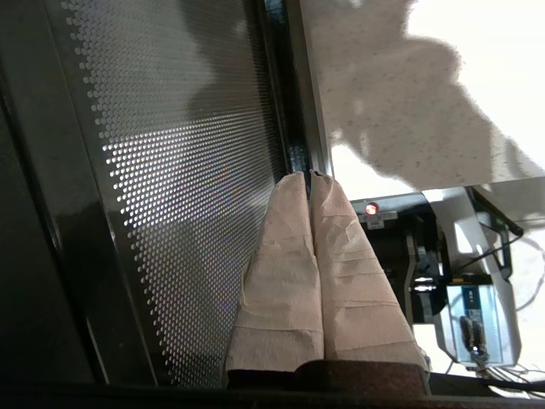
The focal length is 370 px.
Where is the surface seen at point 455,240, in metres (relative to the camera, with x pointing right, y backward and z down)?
(0.442, -0.882, 0.086)

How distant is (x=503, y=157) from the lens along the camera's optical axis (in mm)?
266

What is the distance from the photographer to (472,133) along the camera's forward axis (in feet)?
0.881

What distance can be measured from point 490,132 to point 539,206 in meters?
0.953

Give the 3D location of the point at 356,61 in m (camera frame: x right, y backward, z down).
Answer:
(0.065, -0.283, -0.110)

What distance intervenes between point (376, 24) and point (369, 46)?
0.016 meters

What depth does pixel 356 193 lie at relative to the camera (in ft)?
1.023

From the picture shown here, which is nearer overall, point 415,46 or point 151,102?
point 151,102

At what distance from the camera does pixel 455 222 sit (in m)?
0.875

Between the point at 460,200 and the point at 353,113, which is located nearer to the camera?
the point at 353,113

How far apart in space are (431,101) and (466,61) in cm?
3.4

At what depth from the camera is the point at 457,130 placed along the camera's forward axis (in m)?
0.271

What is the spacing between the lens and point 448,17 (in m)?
0.254

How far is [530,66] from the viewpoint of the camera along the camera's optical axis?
244mm

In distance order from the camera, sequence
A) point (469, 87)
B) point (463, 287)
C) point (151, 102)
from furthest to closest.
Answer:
point (463, 287) > point (469, 87) > point (151, 102)

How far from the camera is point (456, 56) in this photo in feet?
0.848

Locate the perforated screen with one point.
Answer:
[180, 171]

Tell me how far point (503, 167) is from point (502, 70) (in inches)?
2.71
